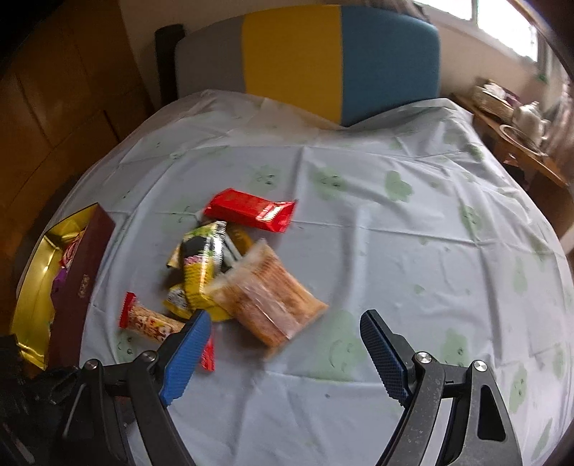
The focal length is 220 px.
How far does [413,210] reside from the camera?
25.3 centimetres

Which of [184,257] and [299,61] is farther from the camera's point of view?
[299,61]

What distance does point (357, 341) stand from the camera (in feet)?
0.586

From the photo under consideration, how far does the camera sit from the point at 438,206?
0.828 feet

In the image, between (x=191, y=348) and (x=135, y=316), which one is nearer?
(x=191, y=348)

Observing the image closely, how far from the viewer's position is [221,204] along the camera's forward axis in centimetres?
25.4

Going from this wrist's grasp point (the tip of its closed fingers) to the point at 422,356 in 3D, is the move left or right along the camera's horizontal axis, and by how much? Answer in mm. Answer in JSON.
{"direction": "right", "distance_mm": 53}

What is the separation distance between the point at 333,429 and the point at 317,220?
0.221m

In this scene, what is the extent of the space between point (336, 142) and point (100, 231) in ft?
2.176

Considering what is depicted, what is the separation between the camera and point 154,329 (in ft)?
0.558

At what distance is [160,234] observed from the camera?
0.882ft

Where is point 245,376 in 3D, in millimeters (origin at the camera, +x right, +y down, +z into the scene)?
(-34, 110, 169)

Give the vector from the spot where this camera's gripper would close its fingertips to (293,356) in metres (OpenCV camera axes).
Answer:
(0.007, 0.055, 0.048)

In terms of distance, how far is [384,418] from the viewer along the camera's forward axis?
13.4cm

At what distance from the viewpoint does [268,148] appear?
0.353m

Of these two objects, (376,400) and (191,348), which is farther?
(376,400)

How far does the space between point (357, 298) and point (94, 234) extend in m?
0.370

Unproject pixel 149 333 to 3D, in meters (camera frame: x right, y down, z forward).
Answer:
(-0.127, 0.078, 0.170)

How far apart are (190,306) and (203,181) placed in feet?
0.710

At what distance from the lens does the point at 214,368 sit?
0.174 m

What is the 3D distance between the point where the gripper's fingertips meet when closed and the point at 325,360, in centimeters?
8.0

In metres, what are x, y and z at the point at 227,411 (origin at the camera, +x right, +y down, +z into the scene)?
(-0.050, 0.140, 0.150)

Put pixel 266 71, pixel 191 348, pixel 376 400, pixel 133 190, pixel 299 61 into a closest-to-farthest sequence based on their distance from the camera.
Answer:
1. pixel 191 348
2. pixel 376 400
3. pixel 133 190
4. pixel 299 61
5. pixel 266 71

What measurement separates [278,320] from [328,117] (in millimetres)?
802

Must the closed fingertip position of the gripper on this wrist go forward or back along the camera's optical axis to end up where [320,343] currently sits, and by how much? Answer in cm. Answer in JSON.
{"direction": "forward", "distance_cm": 5.2}

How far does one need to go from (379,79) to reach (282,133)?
417 millimetres

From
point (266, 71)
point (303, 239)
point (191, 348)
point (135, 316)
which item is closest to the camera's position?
point (191, 348)
